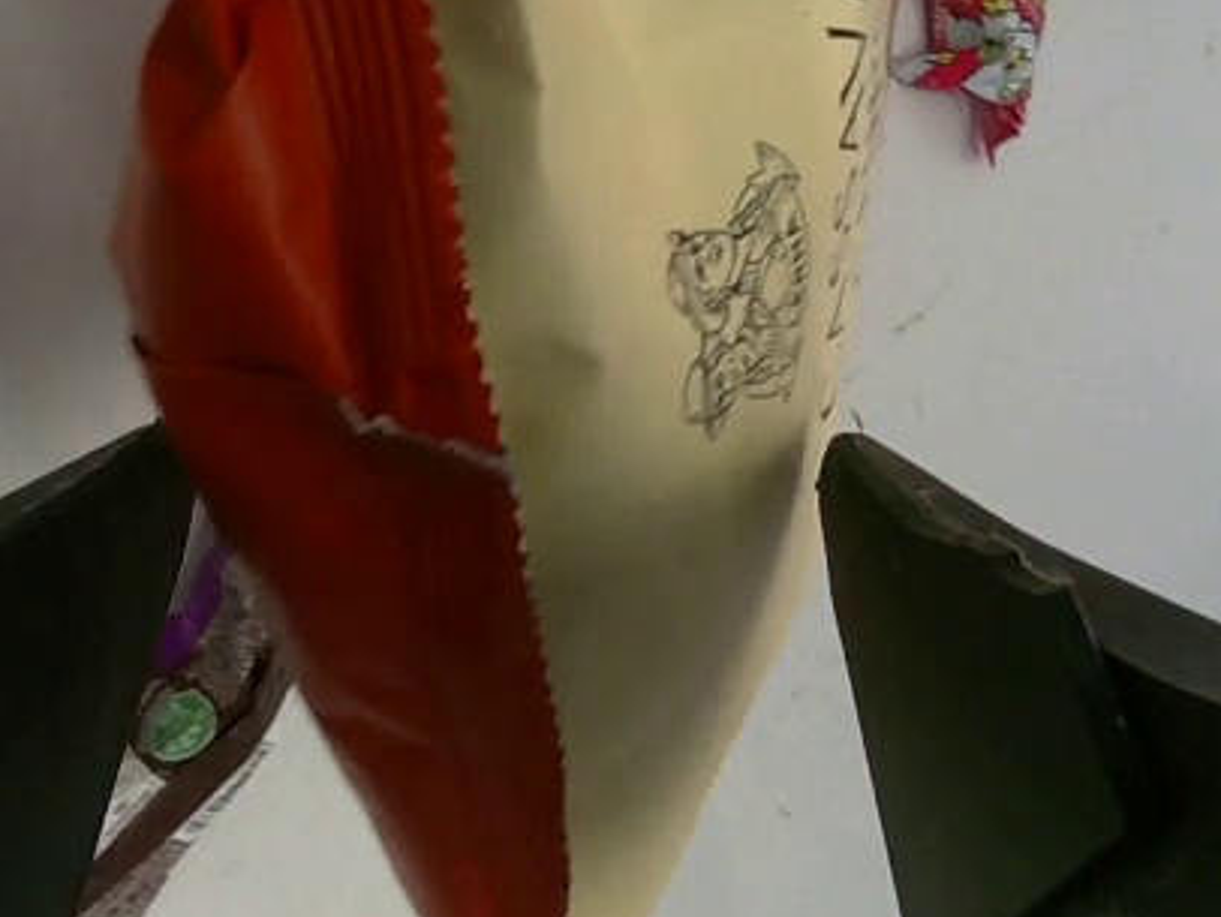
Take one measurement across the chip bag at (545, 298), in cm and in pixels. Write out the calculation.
Actual size: about 8.1 cm
Edges: (136, 313), (854, 287)
Apparent size = sqrt((854 - 136)^2 + (313 - 287)^2) = 718 px
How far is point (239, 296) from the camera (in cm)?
10.2
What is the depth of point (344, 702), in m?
0.119
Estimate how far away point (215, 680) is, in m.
0.277
